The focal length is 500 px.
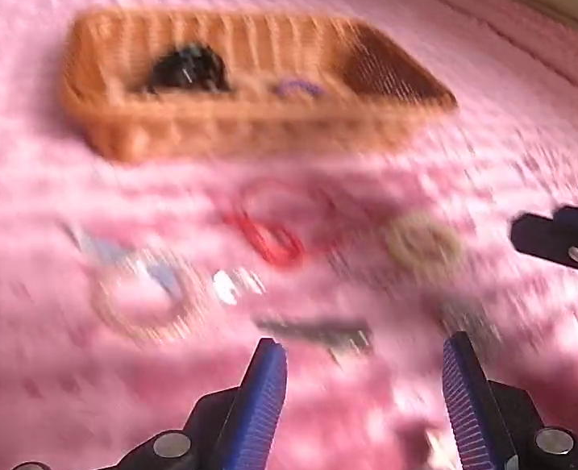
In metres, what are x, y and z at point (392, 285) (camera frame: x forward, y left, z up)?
(0.279, -0.059, -0.029)

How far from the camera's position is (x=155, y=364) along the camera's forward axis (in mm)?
213

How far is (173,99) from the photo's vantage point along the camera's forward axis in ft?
0.912

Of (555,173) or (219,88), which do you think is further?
(555,173)

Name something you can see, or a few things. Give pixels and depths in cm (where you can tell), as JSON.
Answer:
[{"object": "purple coil hair tie", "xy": [298, 86]}, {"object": "red cord", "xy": [274, 230]}, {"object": "wicker basket", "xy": [246, 130], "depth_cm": 32.2}, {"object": "cream coil ring", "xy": [425, 243]}, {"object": "beaded bracelet", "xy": [145, 295]}, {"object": "black watch", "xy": [189, 69], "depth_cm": 34.0}]

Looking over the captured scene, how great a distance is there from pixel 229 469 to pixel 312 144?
0.299m

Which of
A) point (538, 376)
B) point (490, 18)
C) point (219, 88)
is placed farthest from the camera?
point (490, 18)

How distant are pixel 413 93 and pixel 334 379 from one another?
266 mm

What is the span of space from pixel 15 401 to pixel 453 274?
25.3 cm

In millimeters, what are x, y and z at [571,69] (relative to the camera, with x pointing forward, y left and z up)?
(752, -498, 301)

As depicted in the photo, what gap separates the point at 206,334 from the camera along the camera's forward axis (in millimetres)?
232

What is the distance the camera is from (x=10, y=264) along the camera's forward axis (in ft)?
0.779

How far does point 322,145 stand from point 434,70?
12.31 inches

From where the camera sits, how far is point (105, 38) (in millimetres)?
391

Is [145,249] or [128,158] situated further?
[128,158]

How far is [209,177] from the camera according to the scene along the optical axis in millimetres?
328

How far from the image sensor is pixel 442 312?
0.883 feet

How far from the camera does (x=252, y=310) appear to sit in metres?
0.249
